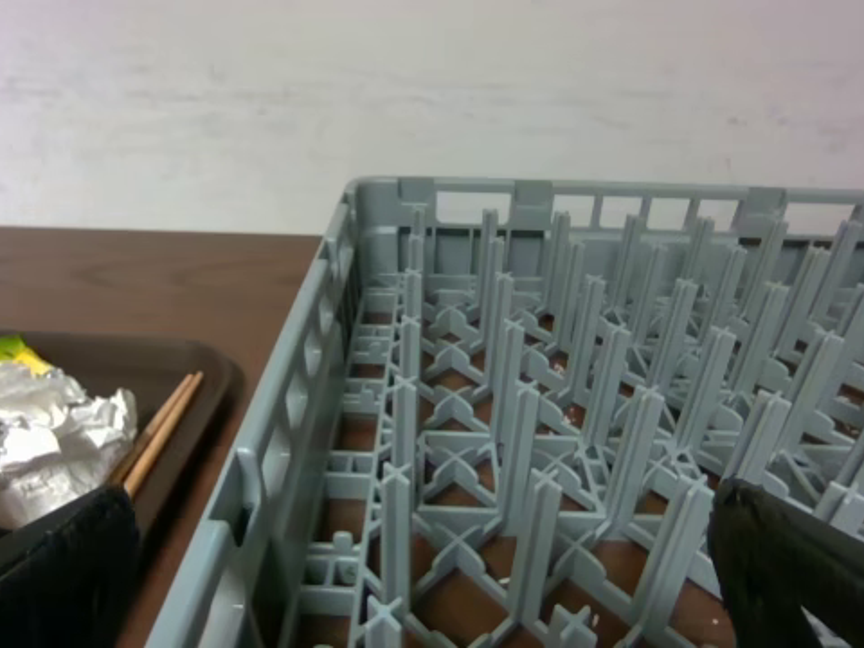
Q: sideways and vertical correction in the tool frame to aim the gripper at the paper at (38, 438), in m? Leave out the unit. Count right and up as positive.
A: (-0.184, -0.100)
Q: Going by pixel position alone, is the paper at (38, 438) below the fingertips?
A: no
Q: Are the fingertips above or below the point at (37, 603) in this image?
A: above
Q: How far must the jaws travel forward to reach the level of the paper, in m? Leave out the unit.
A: 0.163
